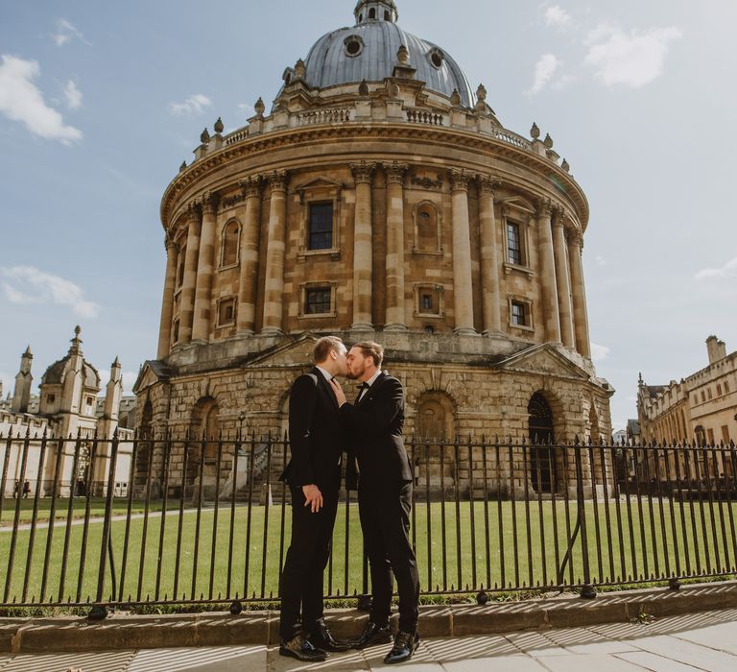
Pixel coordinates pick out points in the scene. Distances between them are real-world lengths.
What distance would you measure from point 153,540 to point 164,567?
239 cm

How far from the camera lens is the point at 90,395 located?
4881cm

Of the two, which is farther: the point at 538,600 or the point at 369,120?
the point at 369,120

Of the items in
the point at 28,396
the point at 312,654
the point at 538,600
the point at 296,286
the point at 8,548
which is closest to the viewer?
the point at 312,654

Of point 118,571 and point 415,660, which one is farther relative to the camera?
point 118,571

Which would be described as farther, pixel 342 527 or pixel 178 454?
pixel 178 454

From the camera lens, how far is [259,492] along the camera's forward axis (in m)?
20.2

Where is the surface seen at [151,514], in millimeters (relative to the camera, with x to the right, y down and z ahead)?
(-5773, 4728, 14961)

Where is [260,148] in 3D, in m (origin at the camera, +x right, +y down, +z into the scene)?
(-5.22, -9.08, 27.25)

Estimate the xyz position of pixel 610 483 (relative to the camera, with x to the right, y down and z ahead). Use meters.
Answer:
(11.43, 6.95, 26.56)

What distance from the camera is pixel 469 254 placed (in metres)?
25.8

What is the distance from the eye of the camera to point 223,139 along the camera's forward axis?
29344 millimetres

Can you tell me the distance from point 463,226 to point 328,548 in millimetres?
22490

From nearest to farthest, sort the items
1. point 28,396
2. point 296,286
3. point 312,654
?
point 312,654 → point 296,286 → point 28,396

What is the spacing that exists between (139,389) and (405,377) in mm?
15801

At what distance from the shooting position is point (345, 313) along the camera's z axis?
982 inches

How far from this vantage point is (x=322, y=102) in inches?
1330

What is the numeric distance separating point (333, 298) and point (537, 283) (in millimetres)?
10519

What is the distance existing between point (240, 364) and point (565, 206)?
63.4 ft

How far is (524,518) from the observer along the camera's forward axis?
43.8ft

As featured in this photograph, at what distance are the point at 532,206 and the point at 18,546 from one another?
2573cm

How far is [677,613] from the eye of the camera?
6.05 meters

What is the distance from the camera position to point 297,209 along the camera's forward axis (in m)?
26.8
